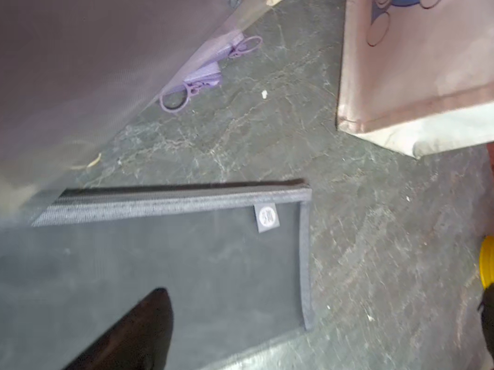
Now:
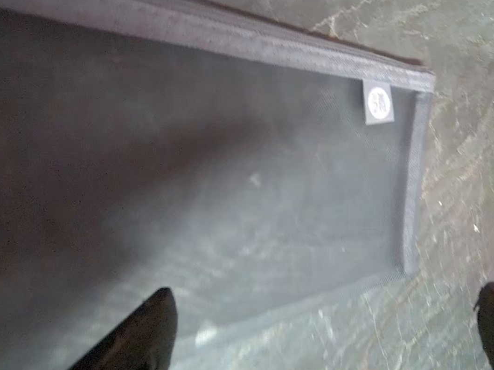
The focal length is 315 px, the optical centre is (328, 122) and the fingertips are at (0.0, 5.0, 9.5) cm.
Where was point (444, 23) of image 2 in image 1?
[309, 178]
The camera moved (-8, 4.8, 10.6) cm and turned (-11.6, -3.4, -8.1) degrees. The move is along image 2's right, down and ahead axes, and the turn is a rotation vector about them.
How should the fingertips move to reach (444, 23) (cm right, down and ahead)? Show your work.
In image 1: (309, 178)
Lens distortion: small
Without the rotation = (309, 178) rotated by (11.6, 3.4, 8.1) degrees = (325, 112)
Disparity in x = 325 - 444 = -119 px
Pixels from centre = 325 - 328 = -3 px
Depth = (focal length * move right - pixels from centre * move ahead) / disparity = (315 * (-8) - (-3) * 10.6) / (-119) = (-2520 - (-31.8)) / (-119) = -2488.2 / (-119) = 20.9 cm
Right of the camera ≈ 7.7 cm
Down from the camera ≈ -6.2 cm
Offset = (right, down, depth) - fingertips = (7.7, -6.2, 20.9) - (0.0, 5.0, 9.5) = (7.7, -11.2, 11.4) cm
Between the fingers? no
